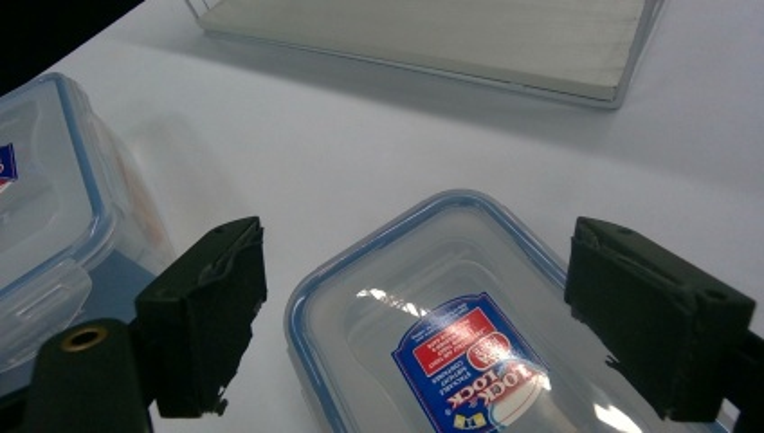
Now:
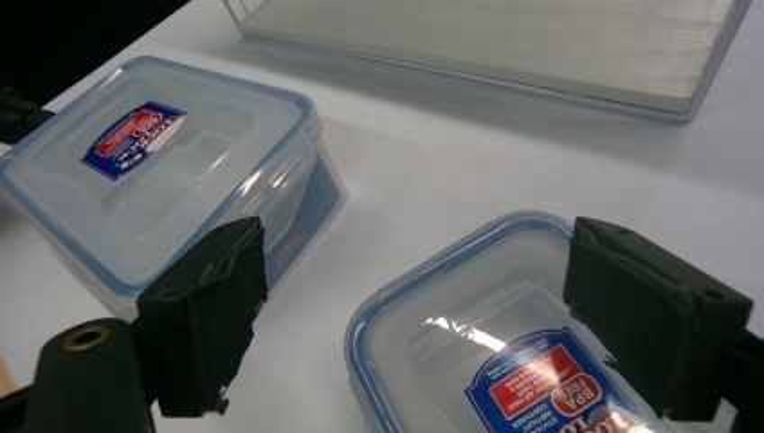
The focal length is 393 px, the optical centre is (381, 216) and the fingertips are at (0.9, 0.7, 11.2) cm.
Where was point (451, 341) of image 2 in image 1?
[381, 310]
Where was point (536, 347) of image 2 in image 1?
[456, 311]
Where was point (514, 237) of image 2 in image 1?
[444, 213]
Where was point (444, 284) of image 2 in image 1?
[378, 259]
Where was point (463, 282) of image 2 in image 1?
[396, 256]
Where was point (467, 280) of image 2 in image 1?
[399, 254]
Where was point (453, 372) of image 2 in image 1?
[381, 338]
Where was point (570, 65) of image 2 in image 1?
[512, 57]
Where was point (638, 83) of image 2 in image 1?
[572, 73]
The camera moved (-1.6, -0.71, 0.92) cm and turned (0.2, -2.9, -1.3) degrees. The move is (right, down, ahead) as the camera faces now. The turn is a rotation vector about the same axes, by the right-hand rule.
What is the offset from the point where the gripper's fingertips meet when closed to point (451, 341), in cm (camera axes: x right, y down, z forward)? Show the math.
Same point in image 1: (381, 310)
Lens distortion: small
Without the rotation = (381, 310) rotated by (-0.2, 2.9, 1.3) degrees = (399, 312)
Shift in x = 399 - 451 = -52 px
Pixels from centre = 399 - 381 = 18 px
Depth = (focal length * move right - pixels from centre * move ahead) / shift = (393 * (-1.6) - 18 * 0.92) / (-52) = (-628.8 - 16.56) / (-52) = -645.36 / (-52) = 12.4 cm
Right of the camera = (x - centre x) * depth / focal length = (451 - 381) * 12.4 / 393 = 2.2 cm
Down from the camera = (y - centre y) * depth / focal length = (341 - 216) * 12.4 / 393 = 3.9 cm
Offset = (right, down, depth) - fingertips = (2.2, 3.9, 12.4) - (0.9, 0.7, 11.2) = (1.3, 3.2, 1.2) cm
Would the fingertips close on that exact spot? no
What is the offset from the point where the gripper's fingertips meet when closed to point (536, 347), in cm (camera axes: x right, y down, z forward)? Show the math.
Same point in image 1: (456, 311)
Lens distortion: small
Without the rotation = (456, 311) rotated by (-0.2, 2.9, 1.3) degrees = (475, 315)
Shift in x = 475 - 536 = -61 px
Pixels from centre = 475 - 381 = 94 px
Depth = (focal length * move right - pixels from centre * move ahead) / shift = (393 * (-1.6) - 94 * 0.92) / (-61) = (-628.8 - 86.48) / (-61) = -715.28 / (-61) = 11.7 cm
Right of the camera = (x - centre x) * depth / focal length = (536 - 381) * 11.7 / 393 = 4.6 cm
Down from the camera = (y - centre y) * depth / focal length = (347 - 216) * 11.7 / 393 = 3.9 cm
Offset = (right, down, depth) - fingertips = (4.6, 3.9, 11.7) - (0.9, 0.7, 11.2) = (3.7, 3.2, 0.5) cm
Would the fingertips close on that exact spot? no
